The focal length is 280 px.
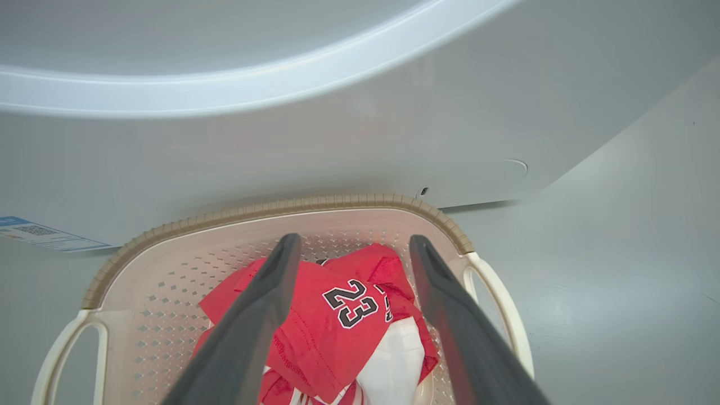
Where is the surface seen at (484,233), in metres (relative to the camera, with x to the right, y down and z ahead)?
(0.167, 0.020, 0.368)

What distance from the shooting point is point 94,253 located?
0.809 feet

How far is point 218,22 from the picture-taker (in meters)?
0.123

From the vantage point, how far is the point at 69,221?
206 mm

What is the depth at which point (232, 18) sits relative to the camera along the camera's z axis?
122 millimetres

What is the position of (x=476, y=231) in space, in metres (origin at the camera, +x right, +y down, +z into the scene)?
(0.155, 0.017, 0.367)

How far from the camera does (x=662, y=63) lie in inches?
6.09

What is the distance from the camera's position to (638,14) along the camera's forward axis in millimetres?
124

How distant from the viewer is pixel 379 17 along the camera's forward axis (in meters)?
0.125

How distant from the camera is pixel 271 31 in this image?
0.425 feet

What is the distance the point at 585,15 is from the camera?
126 mm

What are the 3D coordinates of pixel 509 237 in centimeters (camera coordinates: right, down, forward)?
(20.3, 2.6, 37.2)
